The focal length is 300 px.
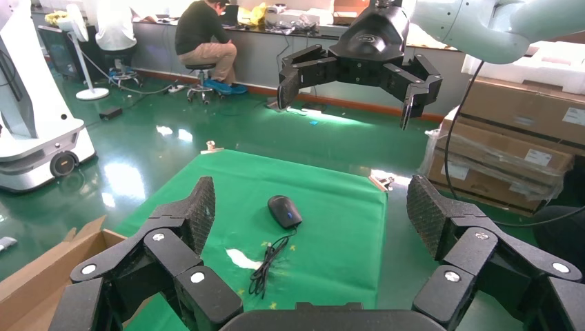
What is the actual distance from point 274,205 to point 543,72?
2006 millimetres

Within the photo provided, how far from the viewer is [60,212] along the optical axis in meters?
1.928

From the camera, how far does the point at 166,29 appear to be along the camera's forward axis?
12.277 ft

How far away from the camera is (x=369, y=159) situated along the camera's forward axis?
2779 millimetres

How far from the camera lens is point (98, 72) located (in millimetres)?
3928

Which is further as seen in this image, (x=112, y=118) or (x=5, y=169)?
(x=112, y=118)

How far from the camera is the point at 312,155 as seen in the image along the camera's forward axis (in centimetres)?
276.8

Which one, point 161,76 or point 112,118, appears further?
point 161,76

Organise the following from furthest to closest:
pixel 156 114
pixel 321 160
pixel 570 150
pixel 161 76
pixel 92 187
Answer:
1. pixel 161 76
2. pixel 156 114
3. pixel 321 160
4. pixel 92 187
5. pixel 570 150

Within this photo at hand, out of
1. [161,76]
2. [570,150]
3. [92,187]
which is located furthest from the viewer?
[161,76]

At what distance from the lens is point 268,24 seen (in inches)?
142.25

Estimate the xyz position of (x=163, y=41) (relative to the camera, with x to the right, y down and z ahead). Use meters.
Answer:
(-1.670, -1.647, 3.848)

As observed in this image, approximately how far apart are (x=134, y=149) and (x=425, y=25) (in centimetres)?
267.8

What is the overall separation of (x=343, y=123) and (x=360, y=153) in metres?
0.677

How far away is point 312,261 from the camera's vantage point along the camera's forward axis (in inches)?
26.97

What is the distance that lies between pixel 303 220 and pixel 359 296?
25.2 cm

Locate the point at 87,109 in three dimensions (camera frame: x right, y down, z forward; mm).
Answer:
(-2279, -666, 3303)

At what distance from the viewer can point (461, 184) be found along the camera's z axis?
7.460 feet

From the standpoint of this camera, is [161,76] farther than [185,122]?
Yes

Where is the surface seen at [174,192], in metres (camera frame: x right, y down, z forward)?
(-0.349, 0.067, 0.879)

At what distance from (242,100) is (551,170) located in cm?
309.3

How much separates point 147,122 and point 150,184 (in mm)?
1135

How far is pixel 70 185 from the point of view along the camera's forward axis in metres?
2.169
